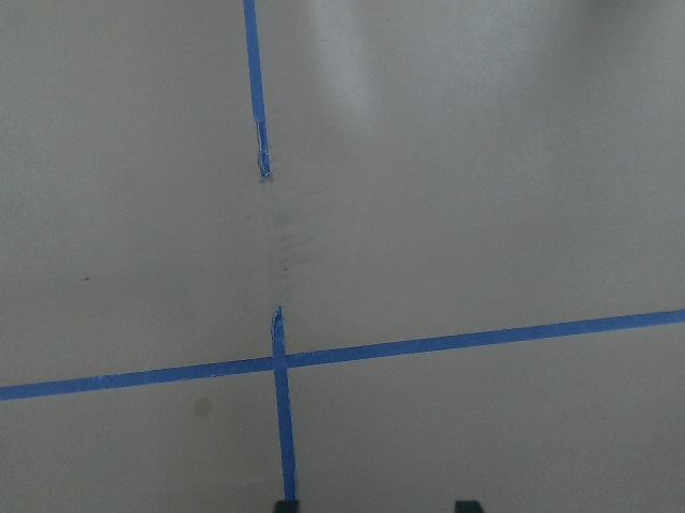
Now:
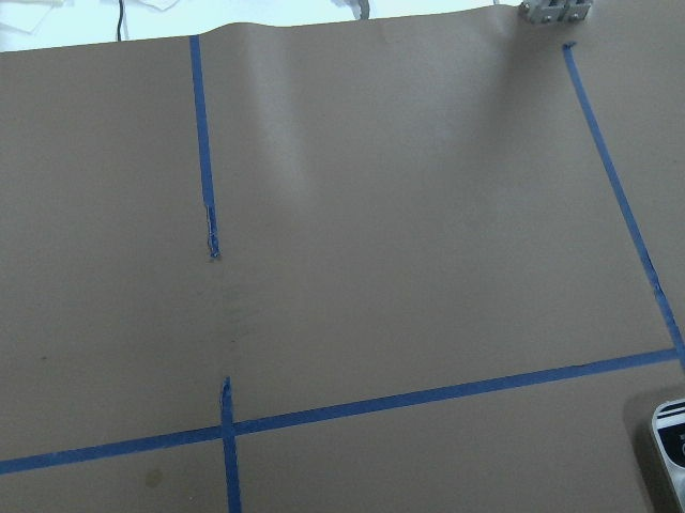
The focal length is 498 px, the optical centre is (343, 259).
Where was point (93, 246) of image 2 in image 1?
[135, 161]
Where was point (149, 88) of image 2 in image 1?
out of view
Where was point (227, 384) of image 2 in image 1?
[279, 314]
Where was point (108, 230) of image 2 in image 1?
[151, 144]
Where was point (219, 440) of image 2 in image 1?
[271, 372]
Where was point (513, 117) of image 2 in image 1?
[608, 25]
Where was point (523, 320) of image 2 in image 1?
[608, 258]
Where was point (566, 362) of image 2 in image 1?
[654, 307]
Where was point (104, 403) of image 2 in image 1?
[150, 328]
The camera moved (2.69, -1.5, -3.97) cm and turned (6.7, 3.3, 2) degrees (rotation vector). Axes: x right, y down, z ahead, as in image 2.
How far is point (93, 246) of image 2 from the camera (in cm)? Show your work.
In image 1: (135, 161)
Lens distortion: small
With the camera's turn undone = (135, 161) rotated by (-6.7, -3.3, -2) degrees = (102, 226)
Shift in y = 226 - 246 = -20 px
Pixels from centre = 226 - 259 = -33 px
Depth = (focal length * move down - pixels from centre * move ahead) / shift = (498 * (-1.5) - (-33) * (-3.97)) / (-20) = (-747 - 131.01) / (-20) = -878.01 / (-20) = 43.9 cm
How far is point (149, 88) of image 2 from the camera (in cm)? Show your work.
In image 1: out of view, so can't triangulate
Depth ~ 50.2 cm
